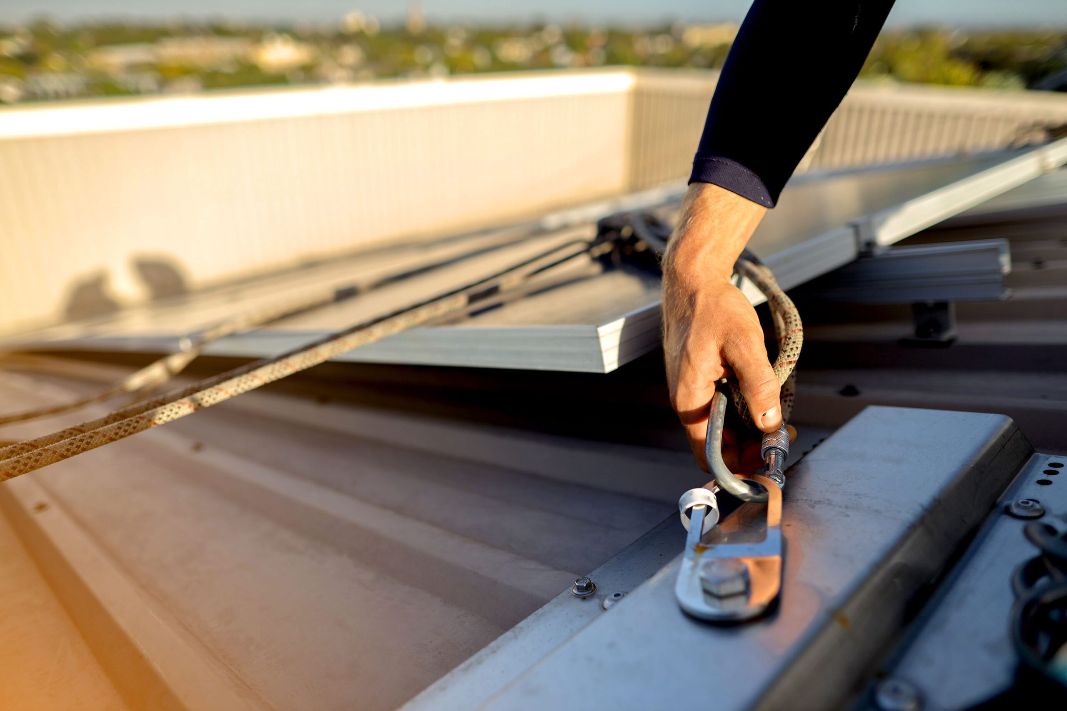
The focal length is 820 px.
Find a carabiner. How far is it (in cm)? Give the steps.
Pixel: (717, 455)
Opposite edges: (712, 396), (742, 500)
Apparent span = √((742 − 712)² + (500 − 396)²) = 108 px
Physical span ≈ 7.7 cm
Depth = focal length × physical span / apparent span = 820 × 7.7 / 108 = 58.5 cm
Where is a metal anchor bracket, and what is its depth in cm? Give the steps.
Pixel: (732, 557)
Opposite edges: (709, 619), (761, 475)
Apparent span = √((761 − 709)² + (619 − 475)²) = 153 px
Physical span ≈ 9.4 cm
Depth = focal length × physical span / apparent span = 820 × 9.4 / 153 = 50.4 cm
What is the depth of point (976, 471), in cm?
60.1
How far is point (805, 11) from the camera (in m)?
0.72
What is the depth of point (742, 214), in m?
0.75
